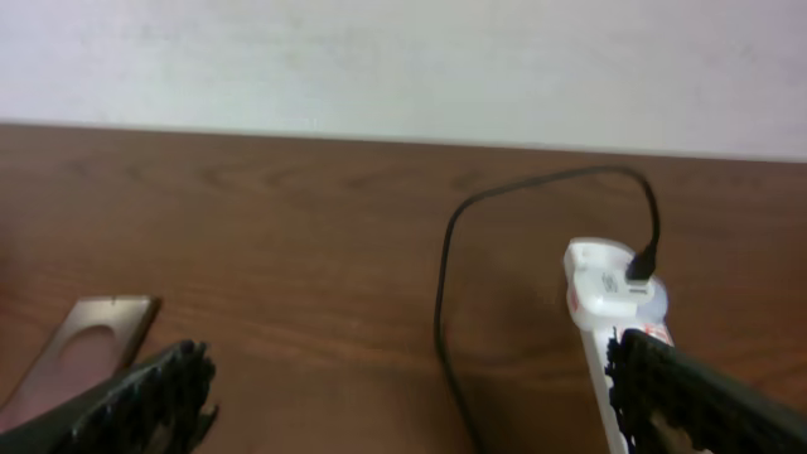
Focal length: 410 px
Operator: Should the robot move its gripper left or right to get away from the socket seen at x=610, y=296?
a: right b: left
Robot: b
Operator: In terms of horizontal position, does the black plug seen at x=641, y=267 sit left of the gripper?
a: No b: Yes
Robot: a
